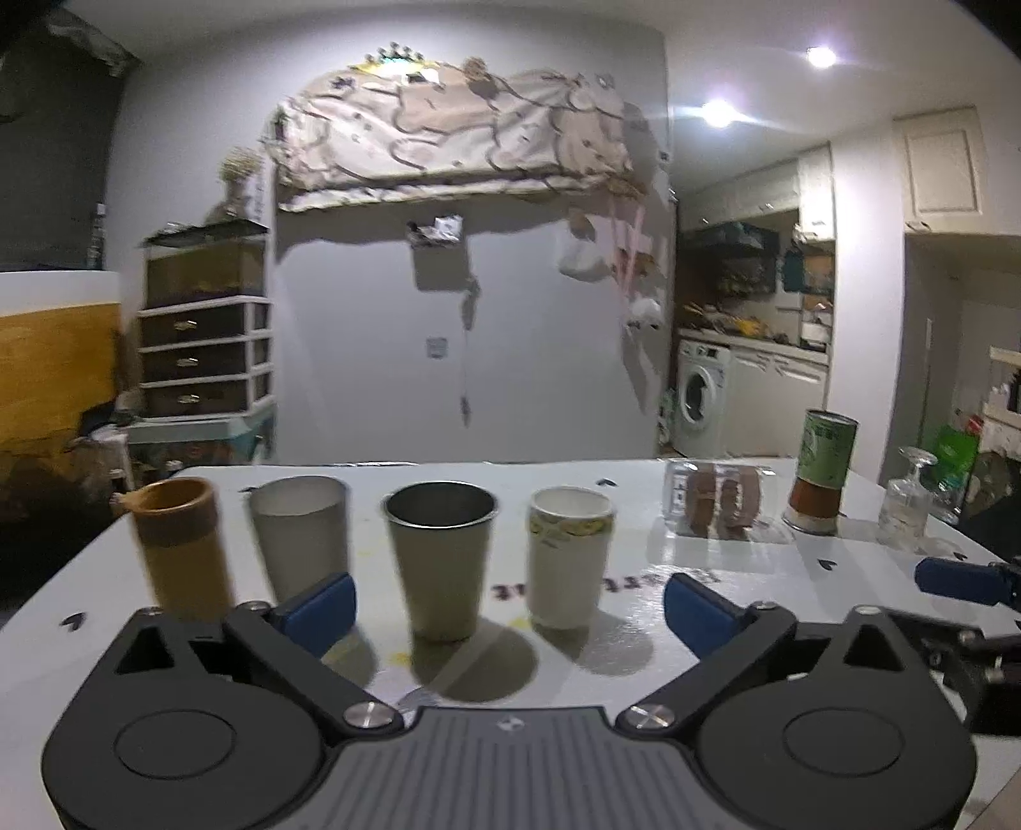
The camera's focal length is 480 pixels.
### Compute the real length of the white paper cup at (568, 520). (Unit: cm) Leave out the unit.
11.0

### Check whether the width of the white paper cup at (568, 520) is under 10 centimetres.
Yes

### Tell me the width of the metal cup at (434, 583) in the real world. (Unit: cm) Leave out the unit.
6.4

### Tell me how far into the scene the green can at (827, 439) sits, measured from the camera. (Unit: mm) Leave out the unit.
475

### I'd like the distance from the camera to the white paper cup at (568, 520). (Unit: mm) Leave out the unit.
316

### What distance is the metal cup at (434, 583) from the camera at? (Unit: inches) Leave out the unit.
12.4

